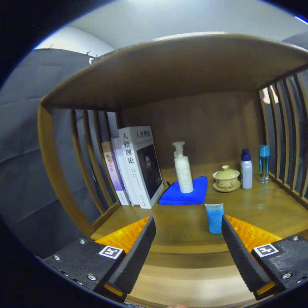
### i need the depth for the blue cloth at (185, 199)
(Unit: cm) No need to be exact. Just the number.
37

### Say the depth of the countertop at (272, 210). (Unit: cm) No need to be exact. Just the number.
21

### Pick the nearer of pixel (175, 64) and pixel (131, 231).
pixel (131, 231)

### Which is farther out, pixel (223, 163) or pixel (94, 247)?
pixel (223, 163)

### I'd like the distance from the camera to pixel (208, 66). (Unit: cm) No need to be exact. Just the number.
21

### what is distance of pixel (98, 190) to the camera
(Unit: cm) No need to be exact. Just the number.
36

